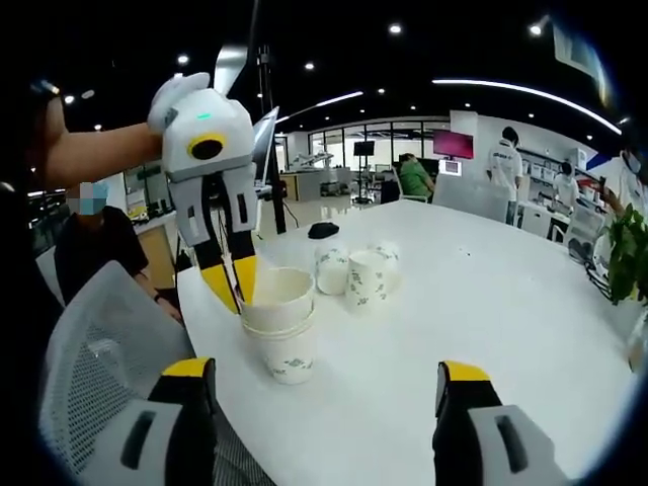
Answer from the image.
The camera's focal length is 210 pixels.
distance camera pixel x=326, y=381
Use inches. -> Roughly 8.5 in from the viewpoint.
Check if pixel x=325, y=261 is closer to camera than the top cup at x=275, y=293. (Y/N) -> N
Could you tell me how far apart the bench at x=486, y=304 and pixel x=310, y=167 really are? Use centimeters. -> Looks like 521.8 cm.
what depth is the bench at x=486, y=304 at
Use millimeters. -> Maybe 303 mm.
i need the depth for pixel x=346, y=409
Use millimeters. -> Maybe 180 mm.
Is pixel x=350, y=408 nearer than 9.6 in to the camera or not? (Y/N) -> Y
